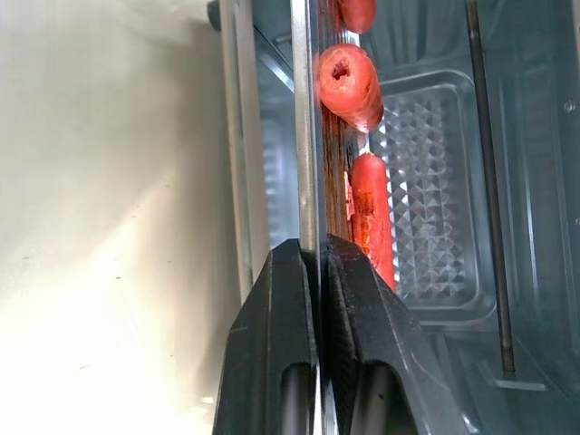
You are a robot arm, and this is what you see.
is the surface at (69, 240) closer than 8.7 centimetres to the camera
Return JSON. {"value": false}
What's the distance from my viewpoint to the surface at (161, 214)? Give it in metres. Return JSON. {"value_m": 0.178}
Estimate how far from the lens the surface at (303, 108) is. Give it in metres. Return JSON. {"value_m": 0.084}
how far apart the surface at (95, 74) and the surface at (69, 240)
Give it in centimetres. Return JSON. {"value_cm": 7.2}
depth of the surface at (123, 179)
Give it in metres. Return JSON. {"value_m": 0.159}
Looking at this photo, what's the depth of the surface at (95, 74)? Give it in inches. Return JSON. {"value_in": 5.9}
